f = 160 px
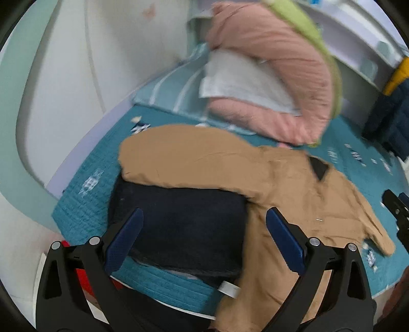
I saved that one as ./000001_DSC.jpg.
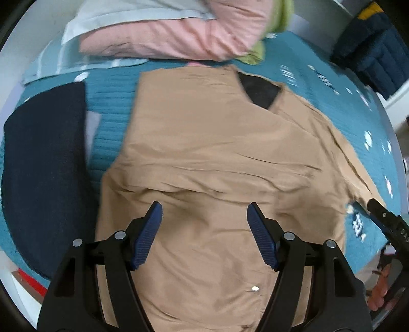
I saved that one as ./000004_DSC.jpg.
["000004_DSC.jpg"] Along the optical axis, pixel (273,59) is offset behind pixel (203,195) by 7.6 inches.
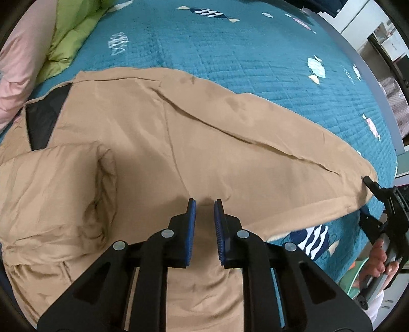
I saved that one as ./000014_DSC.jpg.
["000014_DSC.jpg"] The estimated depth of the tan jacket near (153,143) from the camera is 5.8 inches.
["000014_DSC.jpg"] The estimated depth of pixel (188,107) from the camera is 6.2 inches.
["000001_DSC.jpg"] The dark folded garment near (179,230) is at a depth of 10.3 inches.
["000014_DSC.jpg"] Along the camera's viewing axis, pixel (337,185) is 6.0 inches out.
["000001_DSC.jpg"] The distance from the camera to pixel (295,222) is 12.6 inches.
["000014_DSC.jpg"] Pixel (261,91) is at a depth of 8.4 inches.
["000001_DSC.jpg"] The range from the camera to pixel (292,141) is 19.1 inches.
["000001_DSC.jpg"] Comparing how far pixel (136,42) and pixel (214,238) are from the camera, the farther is pixel (136,42).
